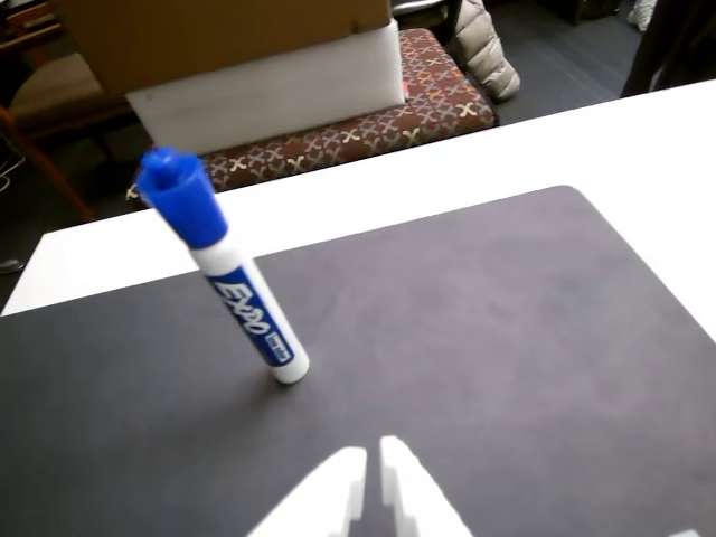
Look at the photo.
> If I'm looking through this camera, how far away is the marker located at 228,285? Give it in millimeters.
About 131 millimeters.
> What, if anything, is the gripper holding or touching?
Nothing visible.
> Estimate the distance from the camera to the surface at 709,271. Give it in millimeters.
About 189 millimeters.
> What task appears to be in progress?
The gripper may be about to pick up an object from the tabletop, although the photo alone does not confirm this.
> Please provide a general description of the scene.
A white marker with a blue cap and a blue label stands tilted over a dark mat on a white table. The tips of a white gripper are visible at the bottom edge of the view. Behind the table are a patterned seat with a brown box and a white block-like object on it, another chair, and a dark floor.
